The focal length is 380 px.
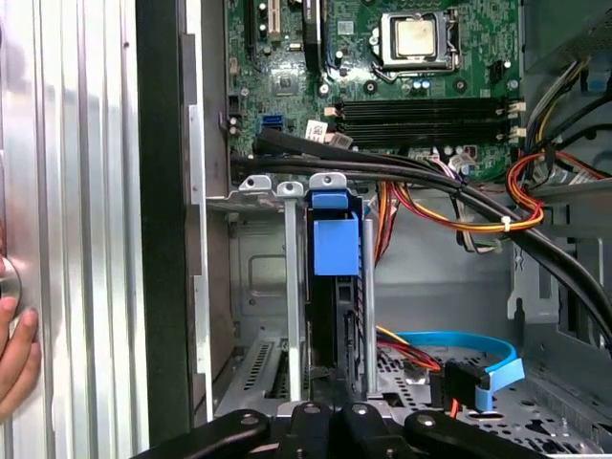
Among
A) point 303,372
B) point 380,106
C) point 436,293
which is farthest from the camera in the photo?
point 436,293

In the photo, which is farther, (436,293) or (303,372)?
(436,293)

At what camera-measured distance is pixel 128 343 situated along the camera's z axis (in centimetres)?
34.5

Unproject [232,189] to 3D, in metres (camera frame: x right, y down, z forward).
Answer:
(-0.063, -0.038, 0.324)

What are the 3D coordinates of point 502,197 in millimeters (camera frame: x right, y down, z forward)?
(170, -32, 325)

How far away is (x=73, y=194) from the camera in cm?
34.7

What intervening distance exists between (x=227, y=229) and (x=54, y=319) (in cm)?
18.7

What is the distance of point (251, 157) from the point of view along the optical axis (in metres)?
0.308

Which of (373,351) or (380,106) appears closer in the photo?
(373,351)

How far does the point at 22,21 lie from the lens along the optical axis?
34.3 cm

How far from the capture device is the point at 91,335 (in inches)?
13.69

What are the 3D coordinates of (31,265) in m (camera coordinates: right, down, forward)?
(-0.256, 0.029, 0.348)

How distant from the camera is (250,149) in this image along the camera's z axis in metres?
0.322

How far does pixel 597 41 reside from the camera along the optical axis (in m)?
0.273

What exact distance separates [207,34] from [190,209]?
175 mm

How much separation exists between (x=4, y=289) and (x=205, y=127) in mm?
248

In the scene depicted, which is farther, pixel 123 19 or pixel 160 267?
pixel 123 19

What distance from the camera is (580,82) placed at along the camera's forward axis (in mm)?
324

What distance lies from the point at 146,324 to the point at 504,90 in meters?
0.325

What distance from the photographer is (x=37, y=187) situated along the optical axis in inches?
13.64

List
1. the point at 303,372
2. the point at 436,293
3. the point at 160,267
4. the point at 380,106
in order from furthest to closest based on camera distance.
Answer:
1. the point at 436,293
2. the point at 380,106
3. the point at 303,372
4. the point at 160,267

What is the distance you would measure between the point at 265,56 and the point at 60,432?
0.386 metres

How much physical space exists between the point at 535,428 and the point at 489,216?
128mm
